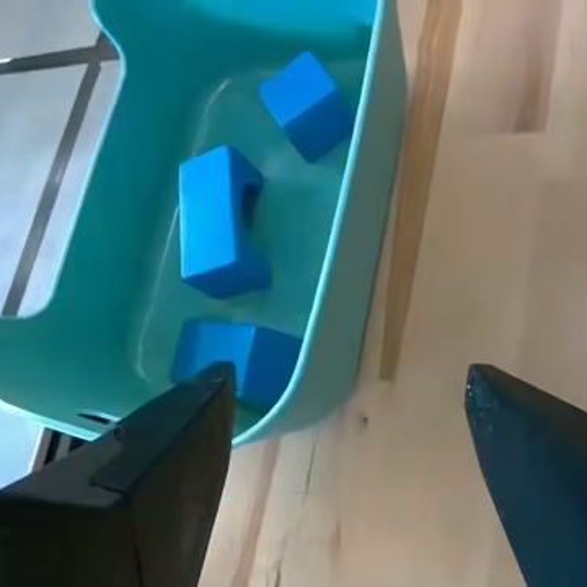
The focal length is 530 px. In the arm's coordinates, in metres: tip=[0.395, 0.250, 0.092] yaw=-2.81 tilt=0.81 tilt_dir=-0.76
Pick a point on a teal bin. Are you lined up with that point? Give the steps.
Teal bin: pixel (69, 364)
Where the gripper would land if lowered straight down: (458, 434)
Error right in the image ≈ -0.152 m
Error up in the image ≈ 0.031 m
Image right, in the arm's axes = (cos(yaw), sin(yaw)) = (cos(-2.81), sin(-2.81)) = (-0.946, -0.326)
Image up, in the arm's axes = (-sin(yaw), cos(yaw)) = (0.326, -0.946)
Move = error right · image right + error up · image up = -0.152 · (-0.946, -0.326) + 0.031 · (0.326, -0.946) = (0.154, 0.020) m
Target = tip + move = (0.395, 0.250) + (0.154, 0.020) = (0.549, 0.270) m
Length of the move = √(0.154² + 0.020²) = 0.155 m
Lined up (within 0.02 m)? 0.155 ≥ 0.02, so no
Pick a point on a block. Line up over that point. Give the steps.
Block: pixel (307, 106)
Where the gripper would land if lowered straight down: (458, 434)
Error right in the image ≈ -0.042 m
Error up in the image ≈ 0.132 m
Image right, in the arm's axes = (cos(yaw), sin(yaw)) = (cos(-2.81), sin(-2.81)) = (-0.946, -0.326)
Image up, in the arm's axes = (-sin(yaw), cos(yaw)) = (0.326, -0.946)
Move = error right · image right + error up · image up = -0.042 · (-0.946, -0.326) + 0.132 · (0.326, -0.946) = (0.083, -0.111) m
Target = tip + move = (0.395, 0.250) + (0.083, -0.111) = (0.478, 0.139) m
Length of the move = √(0.083² + (-0.111)²) = 0.139 m
Lined up before moving (within 0.02 m)? 0.139 ≥ 0.02, so no
